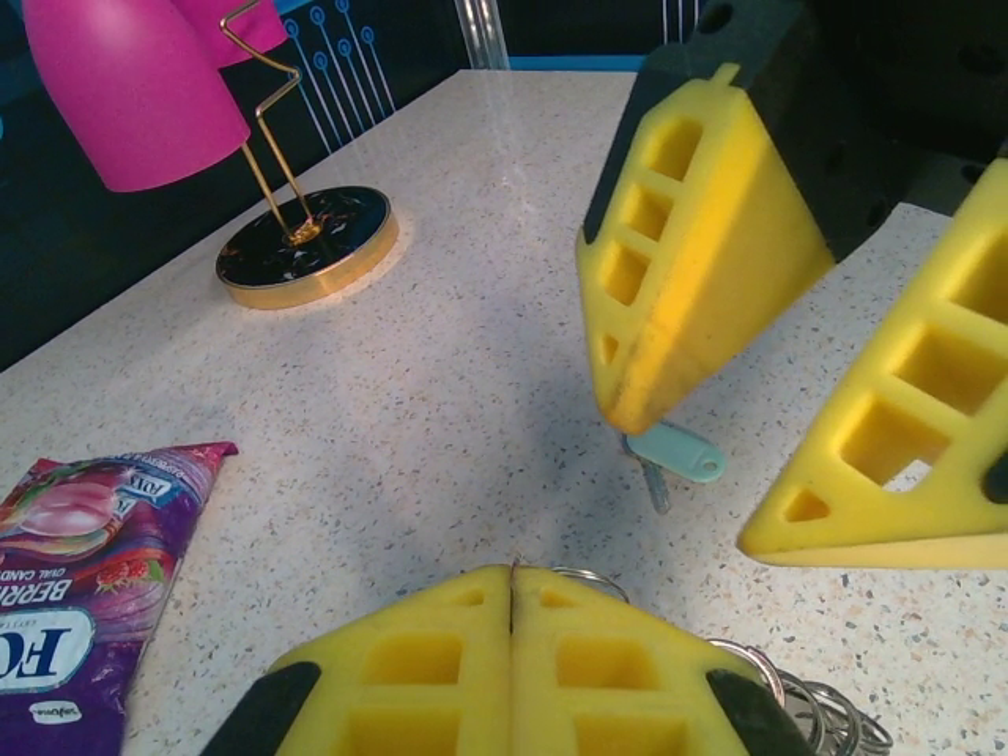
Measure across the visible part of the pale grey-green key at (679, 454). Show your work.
Physical size ≈ 3.5 cm
Opposite edges: (642, 474), (706, 440)
Size in the image = √((706 − 642)² + (474 − 440)²) = 72 px
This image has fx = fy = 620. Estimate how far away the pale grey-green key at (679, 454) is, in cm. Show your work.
Distance = focal length × physical size ÷ size in the image = 620 × 3.5 ÷ 72 = 30.1 cm
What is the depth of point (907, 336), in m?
0.076
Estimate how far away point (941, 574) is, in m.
0.230
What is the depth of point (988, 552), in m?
0.072
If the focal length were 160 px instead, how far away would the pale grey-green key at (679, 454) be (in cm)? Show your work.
Distance = focal length × physical size ÷ size in the image = 160 × 3.5 ÷ 72 = 7.8 cm
